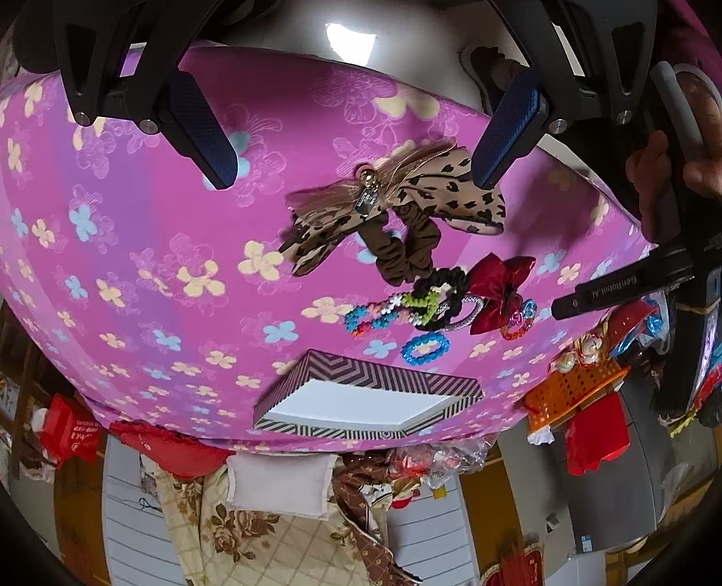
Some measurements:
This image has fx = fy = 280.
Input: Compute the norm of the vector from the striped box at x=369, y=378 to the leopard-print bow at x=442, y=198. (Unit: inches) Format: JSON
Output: {"result_in": 9.3}
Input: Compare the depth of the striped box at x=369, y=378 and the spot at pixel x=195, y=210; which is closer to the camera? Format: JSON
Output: {"result": "spot at pixel x=195, y=210"}
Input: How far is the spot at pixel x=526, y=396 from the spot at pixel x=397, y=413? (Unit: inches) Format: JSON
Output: {"result_in": 16.9}
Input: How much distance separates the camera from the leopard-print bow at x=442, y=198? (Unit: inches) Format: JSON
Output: {"result_in": 6.0}
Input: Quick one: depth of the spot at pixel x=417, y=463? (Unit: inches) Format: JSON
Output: {"result_in": 34.2}
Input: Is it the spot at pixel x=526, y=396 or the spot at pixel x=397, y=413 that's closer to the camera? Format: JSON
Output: {"result": "spot at pixel x=397, y=413"}
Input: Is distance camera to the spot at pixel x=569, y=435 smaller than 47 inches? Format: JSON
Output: {"result": true}
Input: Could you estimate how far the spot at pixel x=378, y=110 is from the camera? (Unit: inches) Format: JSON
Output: {"result_in": 5.7}
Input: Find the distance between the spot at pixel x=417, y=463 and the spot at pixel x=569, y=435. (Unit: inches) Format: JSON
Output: {"result_in": 23.9}
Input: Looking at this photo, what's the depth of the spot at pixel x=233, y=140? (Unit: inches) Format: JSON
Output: {"result_in": 5.6}
